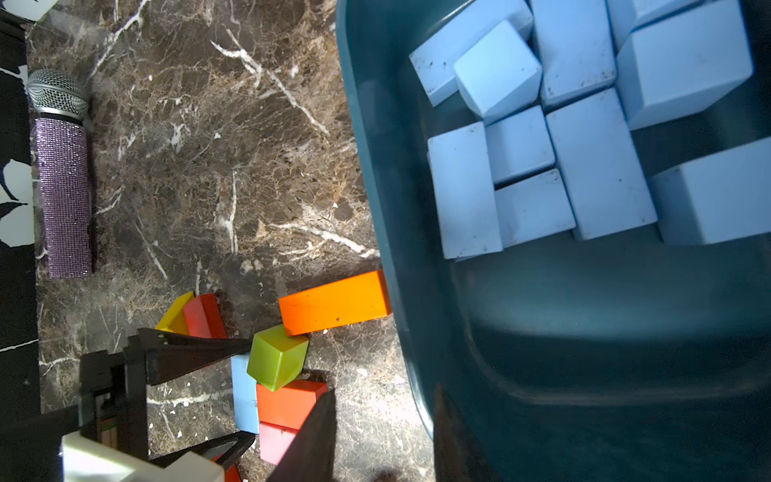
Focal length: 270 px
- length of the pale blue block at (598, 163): 2.4 inches
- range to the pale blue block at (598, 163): 5.0 inches
